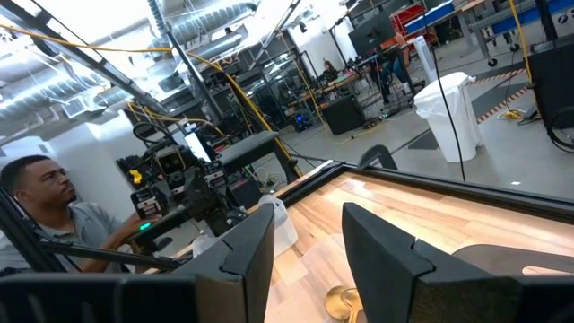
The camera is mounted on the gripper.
The spot at column 150, row 258 lies at roughly 2.3 feet from the camera.
The spot at column 244, row 48 has a depth from the camera of 17.3 feet.
From the lens, the spot at column 522, row 142 is about 6.8 feet away.
The actual distance between the spot at column 489, row 21 and the spot at column 244, row 48 is close to 12.2 feet.
